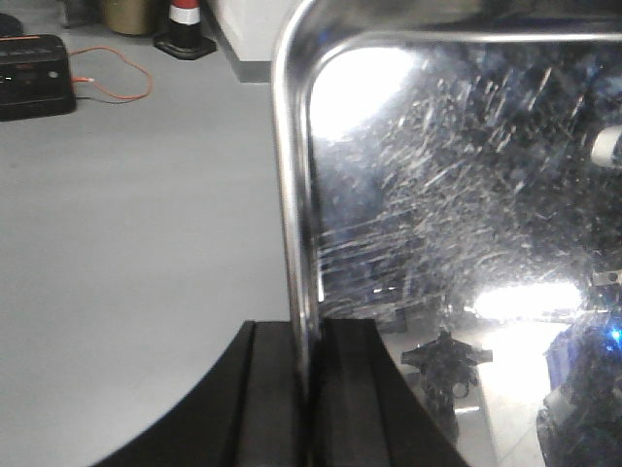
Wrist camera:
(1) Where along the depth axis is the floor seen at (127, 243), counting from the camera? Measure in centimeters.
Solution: The depth is 157.1 cm.
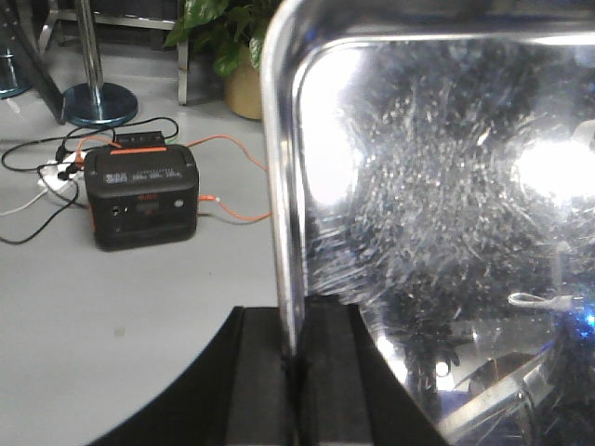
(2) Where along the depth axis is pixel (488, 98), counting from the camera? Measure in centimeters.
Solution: The depth is 17.2 cm.
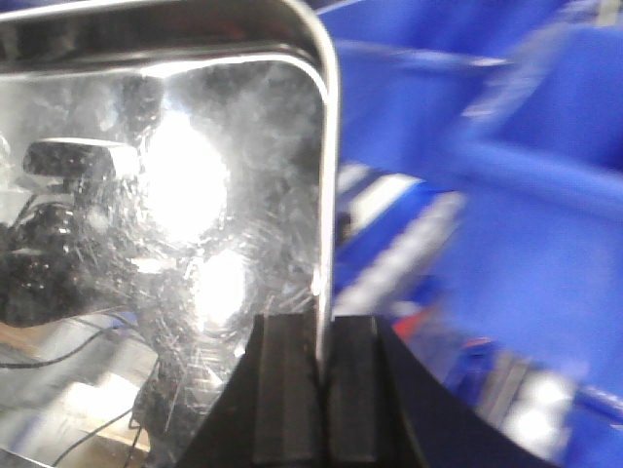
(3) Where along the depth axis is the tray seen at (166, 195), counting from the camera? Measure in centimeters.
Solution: The depth is 16.5 cm.
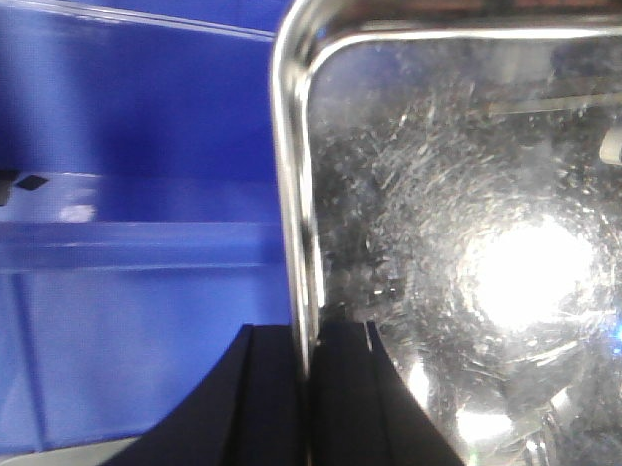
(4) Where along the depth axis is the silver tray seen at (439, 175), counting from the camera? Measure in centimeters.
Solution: The depth is 15.4 cm.
